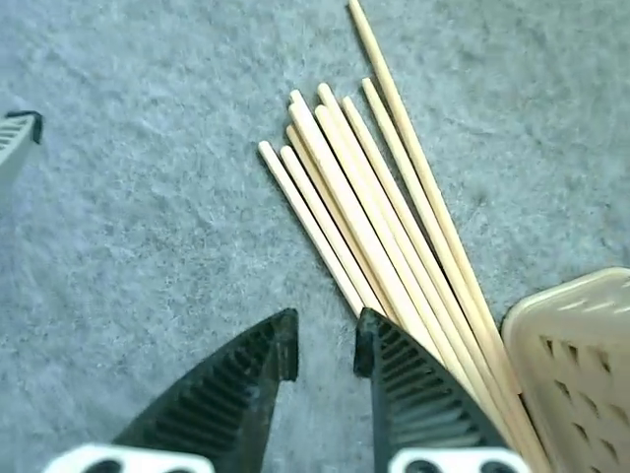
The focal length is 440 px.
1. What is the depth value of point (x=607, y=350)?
about 12.9cm
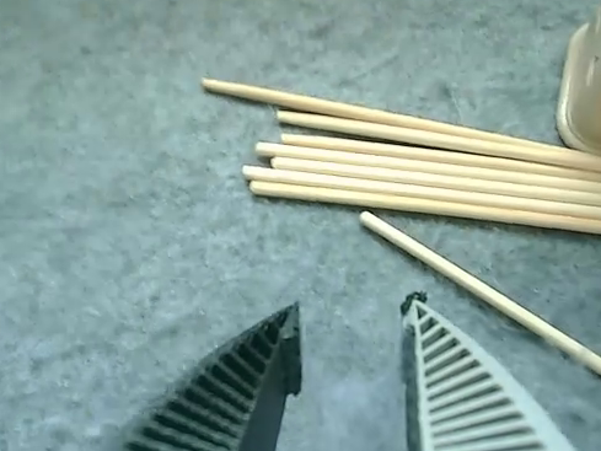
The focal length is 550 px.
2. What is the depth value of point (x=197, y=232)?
about 23.7cm
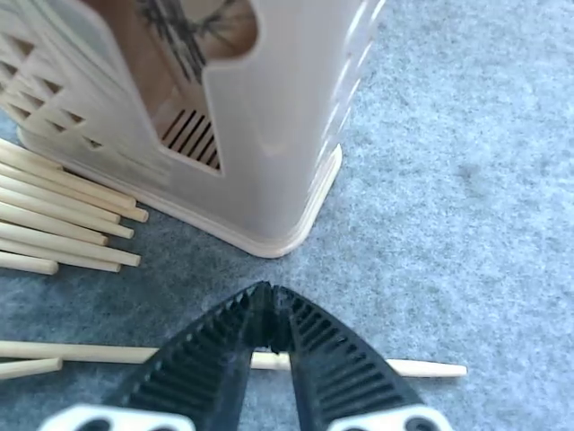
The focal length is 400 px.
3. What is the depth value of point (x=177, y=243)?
about 17.2cm
